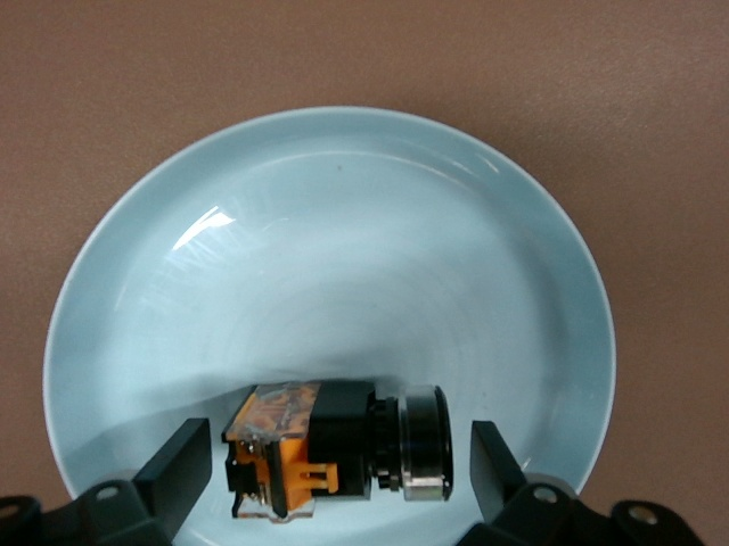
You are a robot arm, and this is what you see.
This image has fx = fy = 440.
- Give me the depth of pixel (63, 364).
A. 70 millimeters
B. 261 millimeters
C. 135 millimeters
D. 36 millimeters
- C. 135 millimeters
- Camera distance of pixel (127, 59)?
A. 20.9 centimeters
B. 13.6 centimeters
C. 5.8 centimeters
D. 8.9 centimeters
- B. 13.6 centimeters
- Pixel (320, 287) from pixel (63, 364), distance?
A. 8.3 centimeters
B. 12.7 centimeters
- A. 8.3 centimeters
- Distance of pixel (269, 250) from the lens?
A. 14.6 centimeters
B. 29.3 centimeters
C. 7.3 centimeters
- A. 14.6 centimeters
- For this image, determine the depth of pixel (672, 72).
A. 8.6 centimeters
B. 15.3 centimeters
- B. 15.3 centimeters
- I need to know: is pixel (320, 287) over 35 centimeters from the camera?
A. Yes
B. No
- B. No
